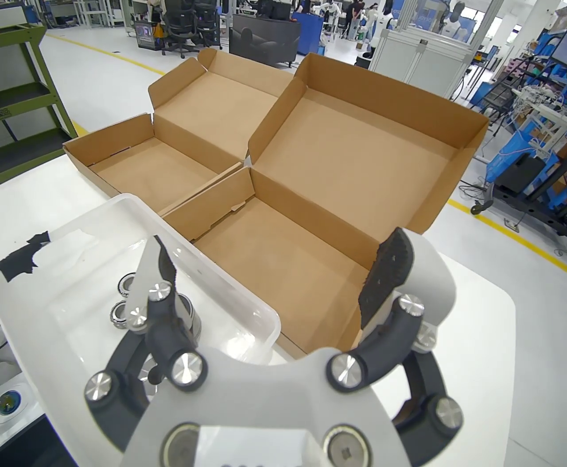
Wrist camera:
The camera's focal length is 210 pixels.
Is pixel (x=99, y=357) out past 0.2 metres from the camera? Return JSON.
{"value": true}

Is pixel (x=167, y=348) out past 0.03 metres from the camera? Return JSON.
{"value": true}

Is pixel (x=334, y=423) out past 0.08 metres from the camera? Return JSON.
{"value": false}

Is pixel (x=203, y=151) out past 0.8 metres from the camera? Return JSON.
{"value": false}

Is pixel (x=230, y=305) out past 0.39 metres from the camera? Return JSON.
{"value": false}

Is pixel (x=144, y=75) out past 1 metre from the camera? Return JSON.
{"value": true}

